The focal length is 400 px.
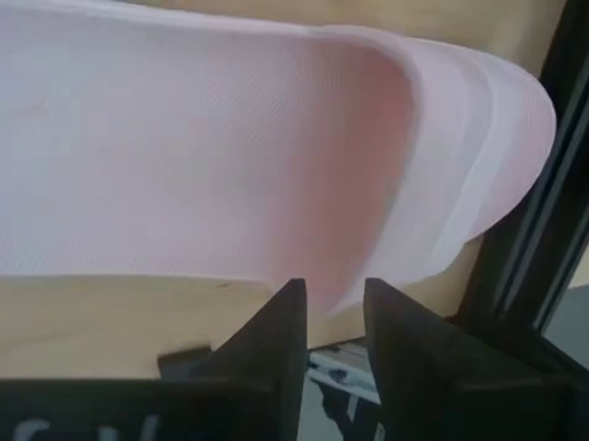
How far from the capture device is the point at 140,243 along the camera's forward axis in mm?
151

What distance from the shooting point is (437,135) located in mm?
136

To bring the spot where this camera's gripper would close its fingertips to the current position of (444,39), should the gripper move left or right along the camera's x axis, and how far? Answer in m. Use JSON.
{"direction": "right", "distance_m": 0.048}

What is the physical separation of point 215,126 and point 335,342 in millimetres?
136

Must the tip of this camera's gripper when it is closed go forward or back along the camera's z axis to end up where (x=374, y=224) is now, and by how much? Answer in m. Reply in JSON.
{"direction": "forward", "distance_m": 0.039}

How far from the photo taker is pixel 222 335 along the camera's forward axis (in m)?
0.186

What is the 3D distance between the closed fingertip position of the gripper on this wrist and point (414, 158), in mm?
56

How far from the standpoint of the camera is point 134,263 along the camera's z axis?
6.05 inches

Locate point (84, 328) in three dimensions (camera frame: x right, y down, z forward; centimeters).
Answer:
(-8.3, 4.3, 15.9)

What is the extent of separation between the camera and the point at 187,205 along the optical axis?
15.0 cm

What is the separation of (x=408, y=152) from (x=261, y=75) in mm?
57

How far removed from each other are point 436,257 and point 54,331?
0.157 metres

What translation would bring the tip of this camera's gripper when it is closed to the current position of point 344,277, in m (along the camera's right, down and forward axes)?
(0.007, 0.003, 0.049)

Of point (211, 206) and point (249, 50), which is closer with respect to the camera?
point (249, 50)

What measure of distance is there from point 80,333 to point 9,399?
0.141m

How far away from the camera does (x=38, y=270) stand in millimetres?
141

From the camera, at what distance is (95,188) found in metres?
0.136

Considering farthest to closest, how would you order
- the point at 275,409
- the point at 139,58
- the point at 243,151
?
the point at 243,151
the point at 139,58
the point at 275,409

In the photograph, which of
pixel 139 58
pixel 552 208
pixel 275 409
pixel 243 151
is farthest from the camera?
pixel 552 208

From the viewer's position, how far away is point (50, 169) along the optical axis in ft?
0.423

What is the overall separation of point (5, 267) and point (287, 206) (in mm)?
101

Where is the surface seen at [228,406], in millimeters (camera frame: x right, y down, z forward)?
(-6, 16, 35)

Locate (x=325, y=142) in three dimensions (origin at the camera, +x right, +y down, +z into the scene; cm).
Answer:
(1.2, -2.9, 14.9)

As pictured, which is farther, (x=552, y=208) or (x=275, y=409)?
(x=552, y=208)

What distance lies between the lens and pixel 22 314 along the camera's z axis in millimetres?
147

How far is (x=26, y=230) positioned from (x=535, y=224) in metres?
0.242

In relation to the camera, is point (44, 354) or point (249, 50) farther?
point (44, 354)
